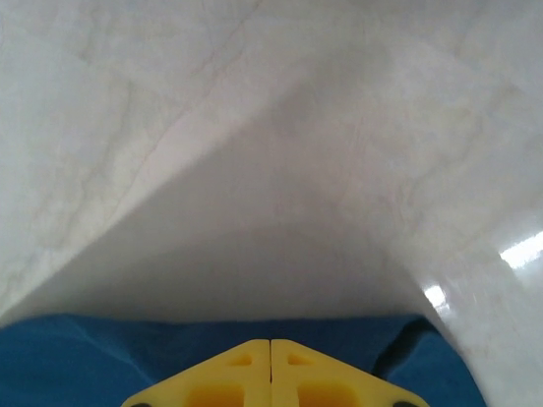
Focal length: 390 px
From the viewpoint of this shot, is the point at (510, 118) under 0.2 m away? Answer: yep
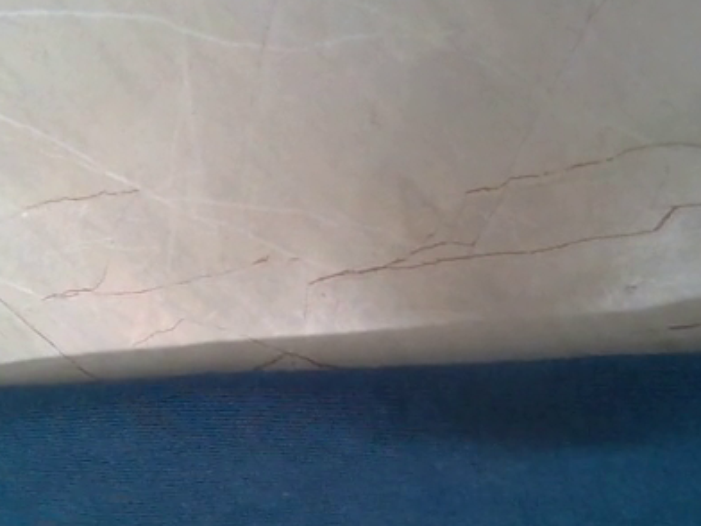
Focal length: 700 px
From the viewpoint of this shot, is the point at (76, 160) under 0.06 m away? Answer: nope
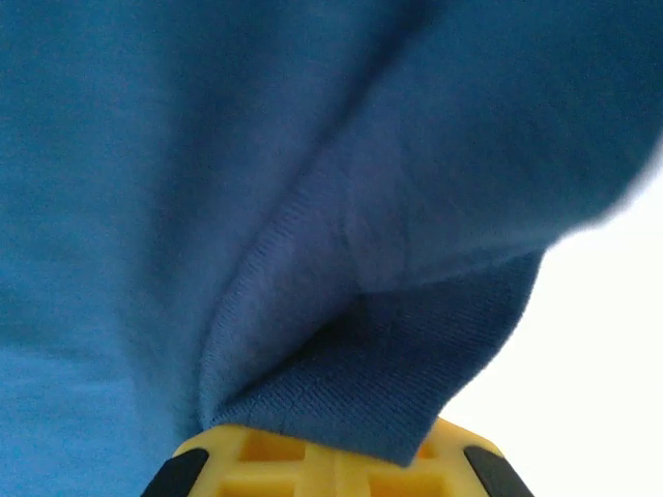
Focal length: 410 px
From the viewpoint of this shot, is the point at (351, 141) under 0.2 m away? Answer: yep
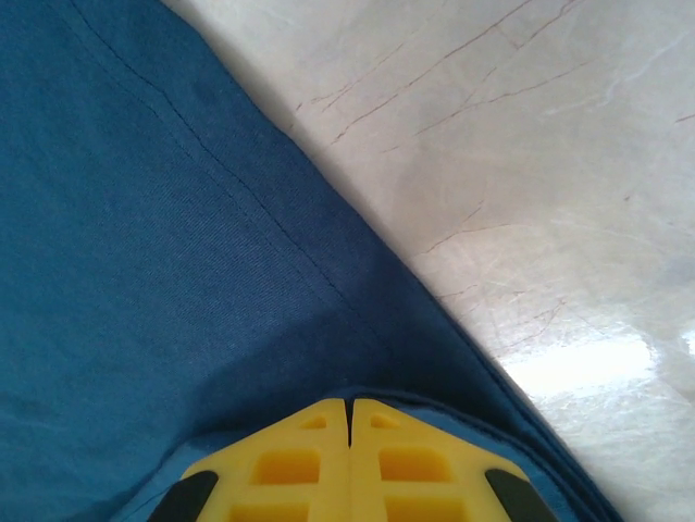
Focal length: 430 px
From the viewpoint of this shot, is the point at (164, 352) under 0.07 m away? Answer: nope
